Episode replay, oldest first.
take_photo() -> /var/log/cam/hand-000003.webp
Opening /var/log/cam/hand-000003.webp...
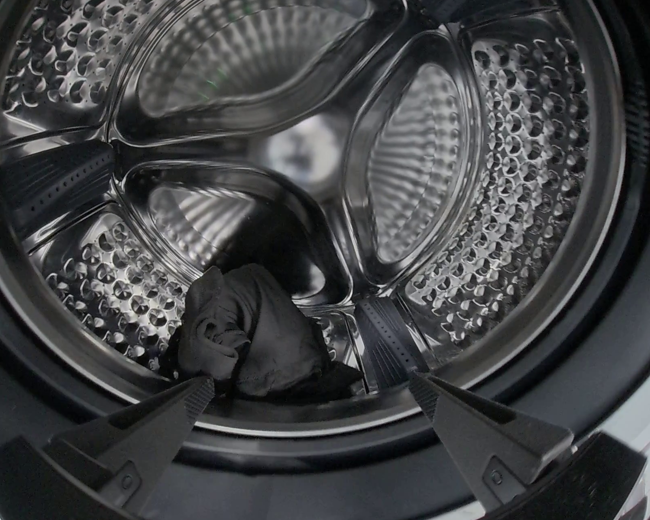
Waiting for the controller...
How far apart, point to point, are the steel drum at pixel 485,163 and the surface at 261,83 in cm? Looks like 30.1 centimetres.
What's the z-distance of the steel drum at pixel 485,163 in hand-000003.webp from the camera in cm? Approximately 24.3 centimetres.
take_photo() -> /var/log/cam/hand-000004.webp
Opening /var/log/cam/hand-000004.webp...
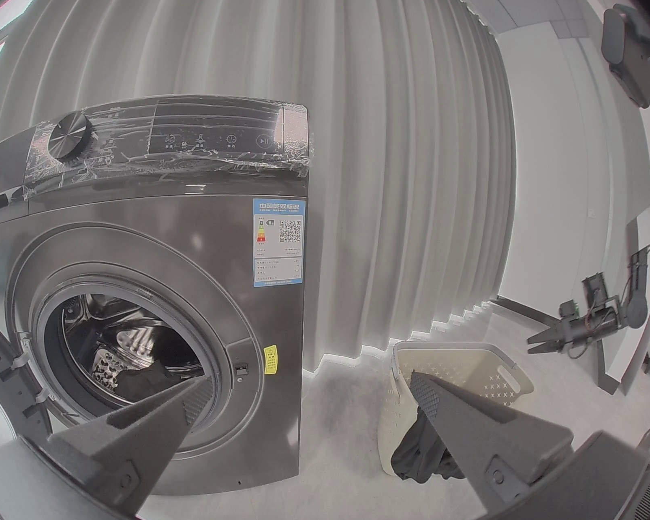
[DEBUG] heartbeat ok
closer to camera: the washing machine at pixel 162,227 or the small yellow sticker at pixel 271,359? The washing machine is nearer the lens.
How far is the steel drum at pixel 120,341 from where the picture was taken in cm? Approximately 41.2 centimetres.
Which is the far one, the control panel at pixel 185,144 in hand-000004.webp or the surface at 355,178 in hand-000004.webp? The surface at 355,178 in hand-000004.webp, it's more distant.
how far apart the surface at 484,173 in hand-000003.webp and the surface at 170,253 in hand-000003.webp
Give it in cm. ~46.7 centimetres
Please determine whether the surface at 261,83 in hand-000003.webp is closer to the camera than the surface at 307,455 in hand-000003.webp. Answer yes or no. no
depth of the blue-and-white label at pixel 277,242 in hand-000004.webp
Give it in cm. 25.9 centimetres from the camera.
